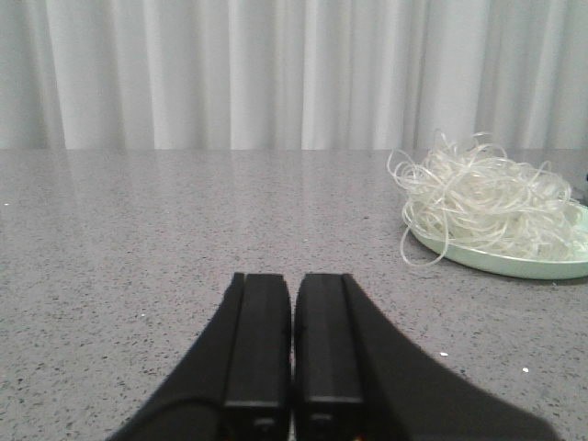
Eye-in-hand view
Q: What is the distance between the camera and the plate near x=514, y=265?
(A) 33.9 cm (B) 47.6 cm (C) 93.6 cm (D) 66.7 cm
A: (A) 33.9 cm
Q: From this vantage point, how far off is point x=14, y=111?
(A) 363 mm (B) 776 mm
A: (B) 776 mm
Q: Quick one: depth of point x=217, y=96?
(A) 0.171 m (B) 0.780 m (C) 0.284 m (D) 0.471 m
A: (B) 0.780 m
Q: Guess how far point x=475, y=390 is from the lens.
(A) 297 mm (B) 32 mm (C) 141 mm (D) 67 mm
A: (D) 67 mm
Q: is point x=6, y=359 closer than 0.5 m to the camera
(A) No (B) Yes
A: (B) Yes
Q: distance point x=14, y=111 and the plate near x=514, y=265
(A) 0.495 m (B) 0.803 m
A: (B) 0.803 m
